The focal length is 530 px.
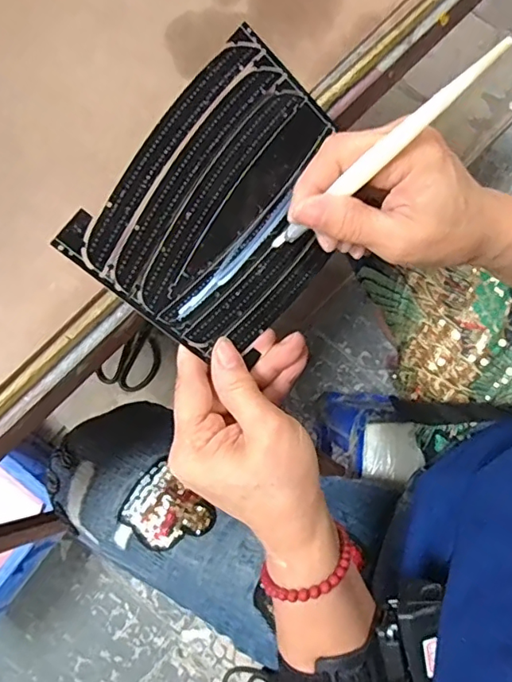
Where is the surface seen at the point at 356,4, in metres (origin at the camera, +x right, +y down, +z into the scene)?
(0.062, -0.202, 0.316)

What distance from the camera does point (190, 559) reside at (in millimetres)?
455

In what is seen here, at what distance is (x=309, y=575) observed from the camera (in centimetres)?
27.5

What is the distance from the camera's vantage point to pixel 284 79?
0.985 ft

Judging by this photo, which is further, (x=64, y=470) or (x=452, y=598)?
(x=64, y=470)

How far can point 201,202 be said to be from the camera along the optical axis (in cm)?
28.7

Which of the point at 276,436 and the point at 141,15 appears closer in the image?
the point at 276,436

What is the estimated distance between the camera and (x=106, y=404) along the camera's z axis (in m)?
0.795

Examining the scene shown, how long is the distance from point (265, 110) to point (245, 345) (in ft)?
0.434

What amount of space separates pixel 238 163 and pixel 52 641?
1038 mm

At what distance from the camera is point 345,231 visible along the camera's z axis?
0.259 m

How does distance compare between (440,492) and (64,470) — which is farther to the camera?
(64,470)

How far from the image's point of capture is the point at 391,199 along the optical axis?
0.263m

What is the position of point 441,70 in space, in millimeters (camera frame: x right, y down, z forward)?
(303, -438, 839)

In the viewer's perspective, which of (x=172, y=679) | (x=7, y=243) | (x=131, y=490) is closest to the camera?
(x=7, y=243)

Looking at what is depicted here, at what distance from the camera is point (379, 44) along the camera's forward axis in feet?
1.043

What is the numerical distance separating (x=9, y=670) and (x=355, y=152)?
115.9cm

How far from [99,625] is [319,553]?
0.899 meters

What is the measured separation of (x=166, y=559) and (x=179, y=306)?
0.271m

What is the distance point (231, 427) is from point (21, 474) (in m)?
0.581

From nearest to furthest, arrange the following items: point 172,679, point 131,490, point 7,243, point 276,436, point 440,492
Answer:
point 276,436
point 7,243
point 440,492
point 131,490
point 172,679

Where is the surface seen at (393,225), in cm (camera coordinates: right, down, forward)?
(6.9, -5.7, 25.7)

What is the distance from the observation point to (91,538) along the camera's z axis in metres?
0.484
